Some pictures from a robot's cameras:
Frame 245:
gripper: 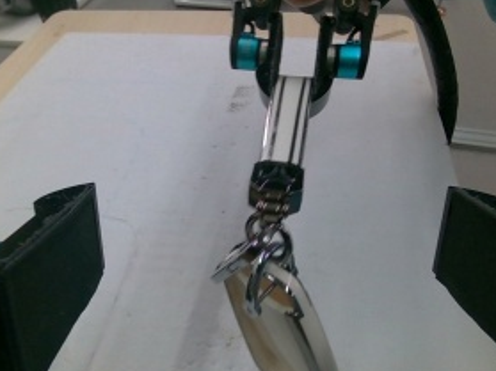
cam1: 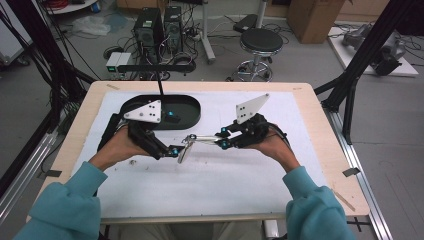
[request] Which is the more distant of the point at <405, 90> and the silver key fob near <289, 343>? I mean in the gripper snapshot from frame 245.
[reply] The point at <405, 90>.
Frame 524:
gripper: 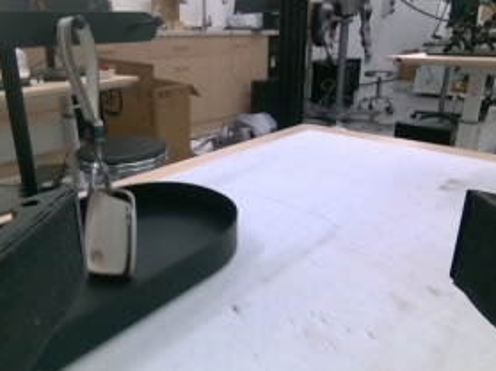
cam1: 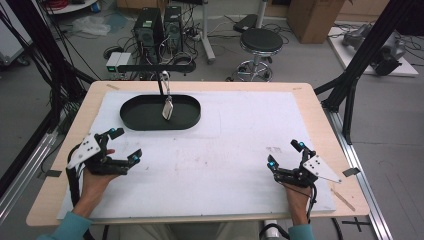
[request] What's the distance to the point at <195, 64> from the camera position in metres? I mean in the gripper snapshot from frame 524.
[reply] 2.969 metres.
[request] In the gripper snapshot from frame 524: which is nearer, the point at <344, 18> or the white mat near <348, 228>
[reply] The white mat near <348, 228>.
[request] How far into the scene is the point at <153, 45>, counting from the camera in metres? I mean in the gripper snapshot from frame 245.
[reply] 0.523 metres.
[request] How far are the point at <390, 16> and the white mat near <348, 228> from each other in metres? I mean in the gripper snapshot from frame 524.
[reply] 4.508 metres.
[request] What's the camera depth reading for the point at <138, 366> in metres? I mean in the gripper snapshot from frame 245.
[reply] 0.247 metres.
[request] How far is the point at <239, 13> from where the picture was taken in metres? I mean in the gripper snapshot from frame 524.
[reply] 3.345 metres.
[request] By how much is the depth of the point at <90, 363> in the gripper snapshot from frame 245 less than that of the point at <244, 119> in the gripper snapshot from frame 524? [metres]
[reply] 2.316 metres.
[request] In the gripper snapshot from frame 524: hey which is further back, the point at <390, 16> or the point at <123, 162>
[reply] The point at <390, 16>.
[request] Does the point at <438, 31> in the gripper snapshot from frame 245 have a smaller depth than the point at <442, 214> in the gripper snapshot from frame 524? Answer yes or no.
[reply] Yes.
